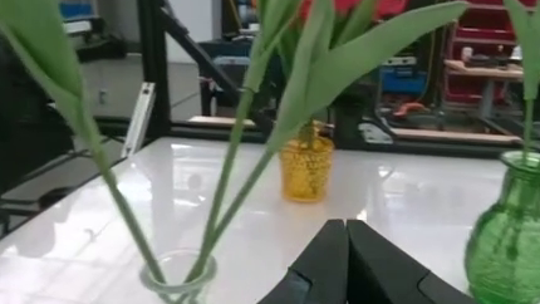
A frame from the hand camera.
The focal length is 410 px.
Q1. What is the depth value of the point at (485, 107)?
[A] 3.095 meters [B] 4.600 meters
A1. A

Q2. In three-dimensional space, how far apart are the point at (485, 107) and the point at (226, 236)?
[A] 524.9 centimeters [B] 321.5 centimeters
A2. B

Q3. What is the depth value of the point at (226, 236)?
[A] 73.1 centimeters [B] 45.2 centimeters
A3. B

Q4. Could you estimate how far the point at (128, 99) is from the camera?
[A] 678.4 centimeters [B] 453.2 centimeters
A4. B

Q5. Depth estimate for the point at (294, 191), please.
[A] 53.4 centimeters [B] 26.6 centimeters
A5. A

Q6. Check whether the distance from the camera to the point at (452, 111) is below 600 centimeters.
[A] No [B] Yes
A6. B

